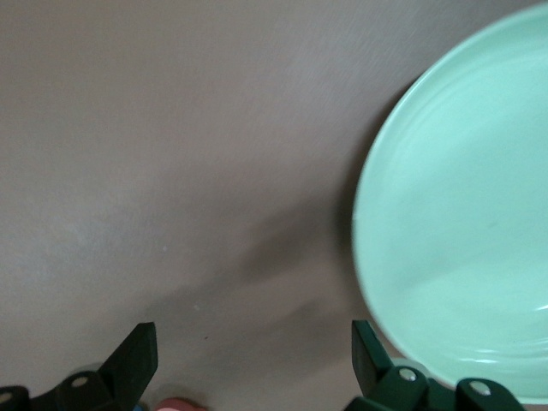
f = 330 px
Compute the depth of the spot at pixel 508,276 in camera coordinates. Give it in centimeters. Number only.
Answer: 18.7
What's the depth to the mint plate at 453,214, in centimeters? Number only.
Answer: 18.3
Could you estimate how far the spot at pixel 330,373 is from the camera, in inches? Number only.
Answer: 8.3
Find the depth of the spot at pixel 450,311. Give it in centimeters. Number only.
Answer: 19.1
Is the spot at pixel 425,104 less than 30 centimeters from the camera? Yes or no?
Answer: Yes.
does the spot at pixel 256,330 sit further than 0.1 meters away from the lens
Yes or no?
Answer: Yes.
